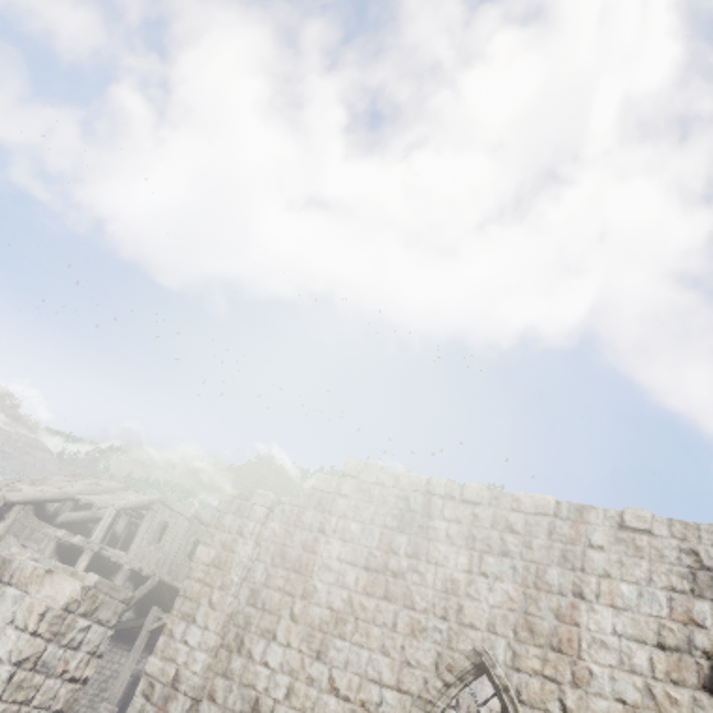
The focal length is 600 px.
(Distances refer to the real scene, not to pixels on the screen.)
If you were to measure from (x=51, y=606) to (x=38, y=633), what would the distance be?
54 centimetres

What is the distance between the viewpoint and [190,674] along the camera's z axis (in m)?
11.7

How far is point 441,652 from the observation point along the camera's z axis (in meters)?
10.6

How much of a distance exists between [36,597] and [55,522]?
15203 millimetres

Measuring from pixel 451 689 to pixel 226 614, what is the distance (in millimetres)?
4507

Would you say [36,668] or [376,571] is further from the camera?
[36,668]

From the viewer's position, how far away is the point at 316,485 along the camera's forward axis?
13.3 m

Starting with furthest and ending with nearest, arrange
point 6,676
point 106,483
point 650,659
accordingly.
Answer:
point 106,483
point 6,676
point 650,659

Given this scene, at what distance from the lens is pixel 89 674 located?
15139mm

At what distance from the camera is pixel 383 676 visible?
35.2 feet

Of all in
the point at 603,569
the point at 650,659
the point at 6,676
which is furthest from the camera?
the point at 6,676

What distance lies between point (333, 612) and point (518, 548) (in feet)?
12.0

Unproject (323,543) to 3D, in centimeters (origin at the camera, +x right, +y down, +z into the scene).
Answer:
(-68, 376, 1249)

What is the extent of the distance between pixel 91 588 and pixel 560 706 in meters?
10.8

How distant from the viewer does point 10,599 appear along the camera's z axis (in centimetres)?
1385

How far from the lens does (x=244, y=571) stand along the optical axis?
12617mm

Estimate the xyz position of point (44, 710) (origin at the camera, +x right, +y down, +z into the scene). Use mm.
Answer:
(-7017, 7898, 14102)

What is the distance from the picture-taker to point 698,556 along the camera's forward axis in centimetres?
980

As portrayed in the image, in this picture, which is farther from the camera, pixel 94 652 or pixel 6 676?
pixel 94 652

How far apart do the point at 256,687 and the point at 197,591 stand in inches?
87.2

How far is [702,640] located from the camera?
30.0 feet

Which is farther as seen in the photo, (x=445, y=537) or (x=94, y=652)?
(x=94, y=652)

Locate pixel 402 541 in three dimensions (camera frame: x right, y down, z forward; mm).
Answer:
(869, 3535, 11897)
